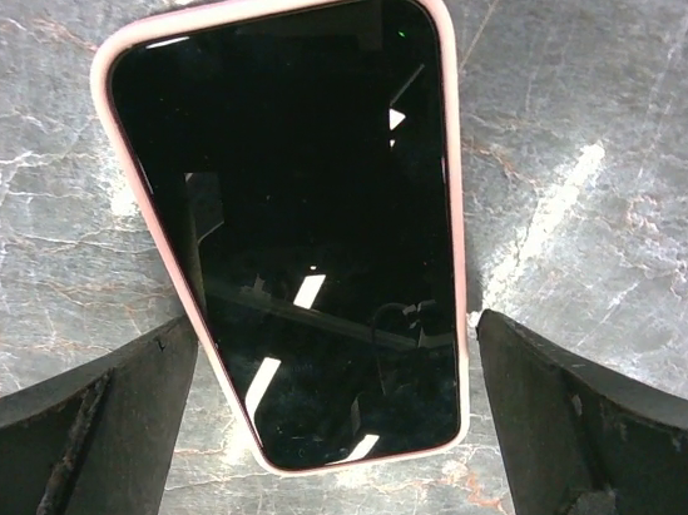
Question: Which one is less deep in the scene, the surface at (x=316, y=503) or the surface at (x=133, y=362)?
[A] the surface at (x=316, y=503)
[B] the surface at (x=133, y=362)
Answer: B

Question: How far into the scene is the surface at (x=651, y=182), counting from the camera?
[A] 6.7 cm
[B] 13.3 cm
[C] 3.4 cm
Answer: B

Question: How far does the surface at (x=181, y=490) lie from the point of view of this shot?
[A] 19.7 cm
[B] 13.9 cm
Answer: A

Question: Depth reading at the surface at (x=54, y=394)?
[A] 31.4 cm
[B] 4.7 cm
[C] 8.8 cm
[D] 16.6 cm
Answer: C

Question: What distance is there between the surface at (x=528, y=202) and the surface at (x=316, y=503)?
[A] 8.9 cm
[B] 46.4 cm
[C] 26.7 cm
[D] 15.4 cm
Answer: D

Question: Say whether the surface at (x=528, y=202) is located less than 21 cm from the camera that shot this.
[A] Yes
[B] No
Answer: A

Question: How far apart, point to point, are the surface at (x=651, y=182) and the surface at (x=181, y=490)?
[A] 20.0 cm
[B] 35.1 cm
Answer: A

